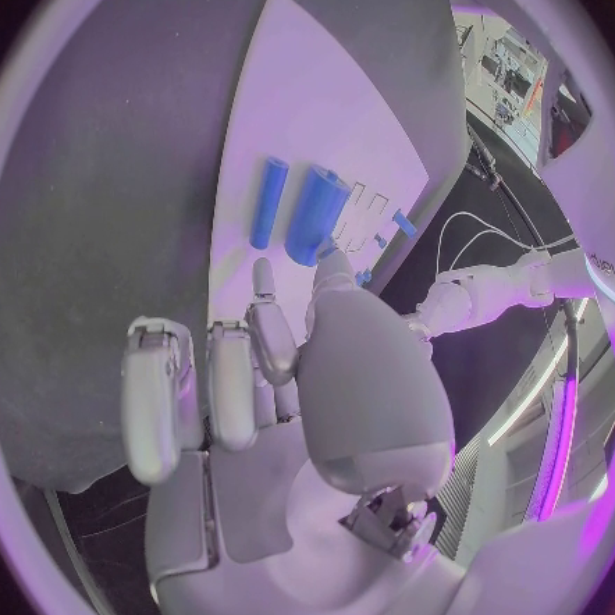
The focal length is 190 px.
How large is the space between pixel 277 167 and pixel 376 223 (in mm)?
205

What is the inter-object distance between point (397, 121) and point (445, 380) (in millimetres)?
1084

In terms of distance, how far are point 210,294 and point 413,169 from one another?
302 millimetres

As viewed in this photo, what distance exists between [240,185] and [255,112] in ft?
0.118

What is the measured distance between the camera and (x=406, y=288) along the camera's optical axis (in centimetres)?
76.0

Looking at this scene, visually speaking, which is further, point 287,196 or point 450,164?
point 450,164

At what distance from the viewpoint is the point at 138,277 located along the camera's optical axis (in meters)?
0.088

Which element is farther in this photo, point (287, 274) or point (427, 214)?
point (427, 214)

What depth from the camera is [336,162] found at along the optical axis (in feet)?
0.441

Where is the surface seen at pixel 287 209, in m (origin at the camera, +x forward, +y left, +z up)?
(0.138, 0.016, 0.061)

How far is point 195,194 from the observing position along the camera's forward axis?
88 mm

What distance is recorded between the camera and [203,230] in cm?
10.7

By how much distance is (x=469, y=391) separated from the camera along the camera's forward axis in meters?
0.767

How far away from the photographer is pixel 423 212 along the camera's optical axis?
0.434 metres

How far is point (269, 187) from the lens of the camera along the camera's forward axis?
100 mm

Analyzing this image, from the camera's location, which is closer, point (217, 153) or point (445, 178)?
point (217, 153)

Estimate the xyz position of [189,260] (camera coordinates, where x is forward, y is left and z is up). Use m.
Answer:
(0.112, 0.081, 0.026)
